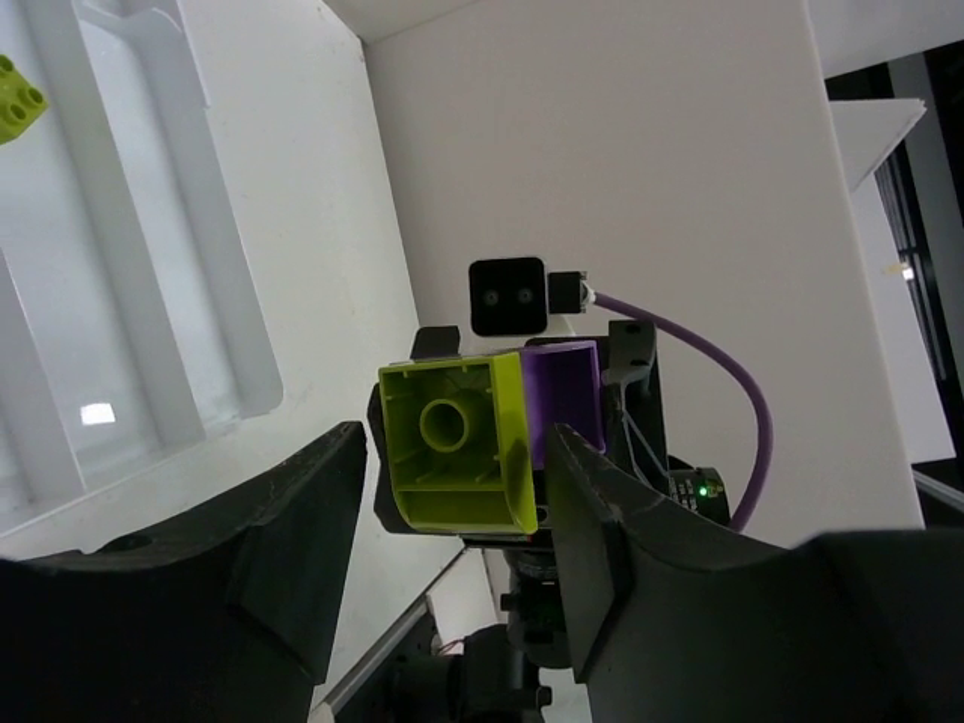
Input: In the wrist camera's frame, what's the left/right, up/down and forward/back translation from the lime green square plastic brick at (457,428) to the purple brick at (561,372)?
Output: 2.9 centimetres right, 1.4 centimetres up and 1.6 centimetres forward
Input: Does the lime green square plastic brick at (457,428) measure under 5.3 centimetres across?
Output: yes
